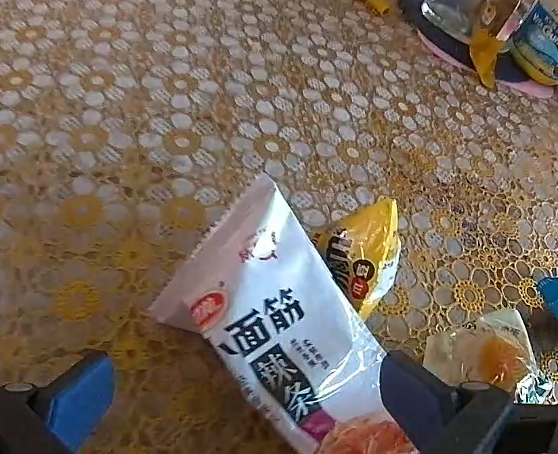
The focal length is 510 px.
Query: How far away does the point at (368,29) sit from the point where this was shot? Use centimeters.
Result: 37.3 centimeters
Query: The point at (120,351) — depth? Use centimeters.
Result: 19.4 centimeters
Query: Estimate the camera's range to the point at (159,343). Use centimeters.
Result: 20.1 centimeters
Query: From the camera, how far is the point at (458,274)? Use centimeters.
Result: 26.3 centimeters
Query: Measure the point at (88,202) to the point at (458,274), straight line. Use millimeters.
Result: 194 millimeters
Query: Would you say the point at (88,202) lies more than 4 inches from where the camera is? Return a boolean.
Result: True
